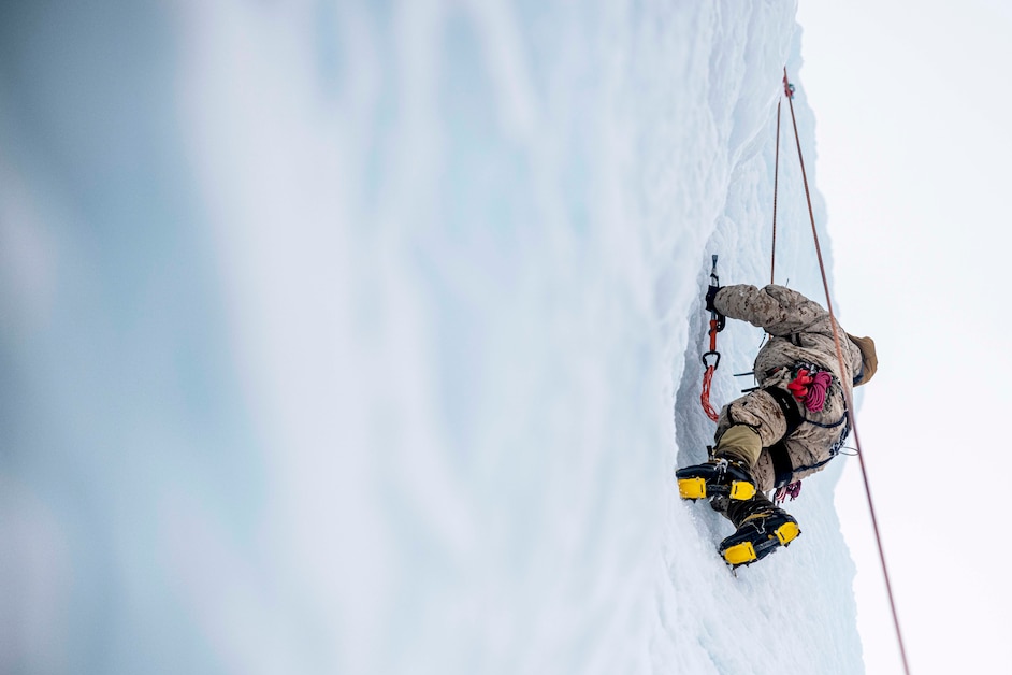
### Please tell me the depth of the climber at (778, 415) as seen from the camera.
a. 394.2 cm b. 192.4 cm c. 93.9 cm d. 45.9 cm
a.

